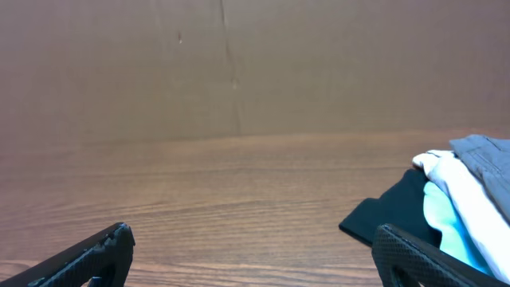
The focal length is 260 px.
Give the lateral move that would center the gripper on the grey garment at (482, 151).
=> 0.298m right
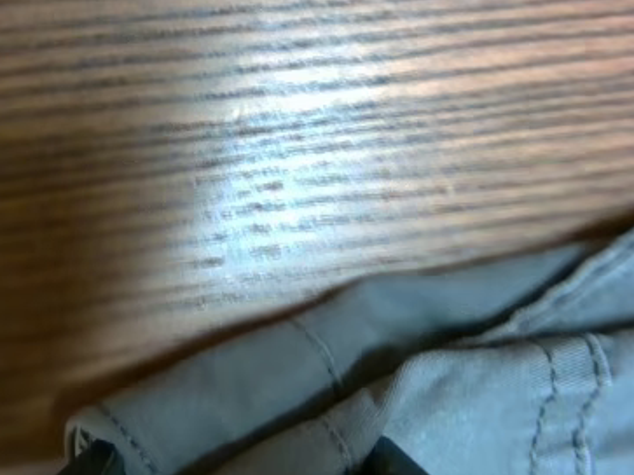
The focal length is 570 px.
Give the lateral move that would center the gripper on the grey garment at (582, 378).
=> 0.066m right
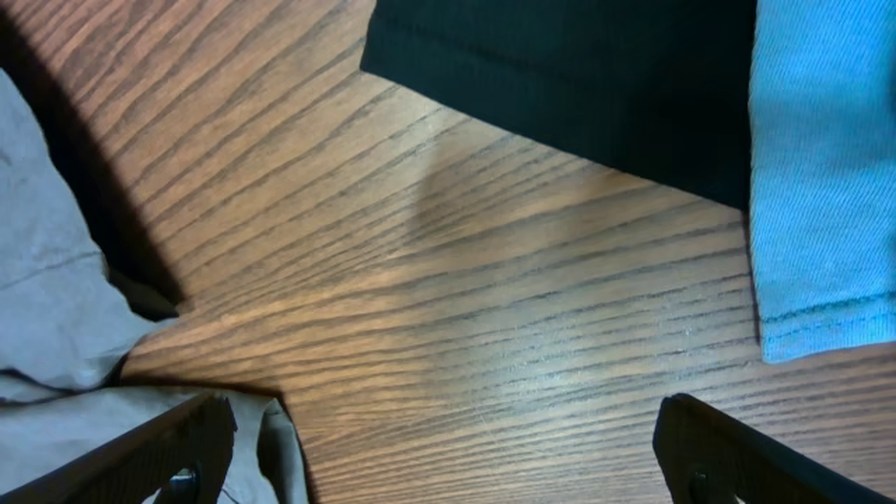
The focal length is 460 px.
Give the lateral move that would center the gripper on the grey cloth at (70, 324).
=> 0.184m left
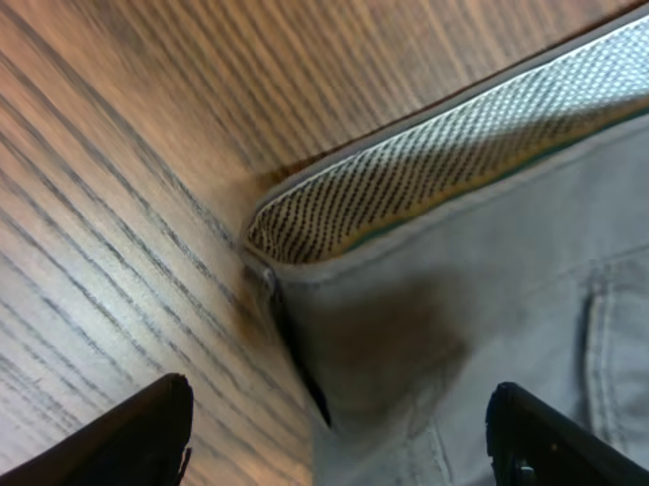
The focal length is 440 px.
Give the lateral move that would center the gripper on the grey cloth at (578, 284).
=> 0.061m right
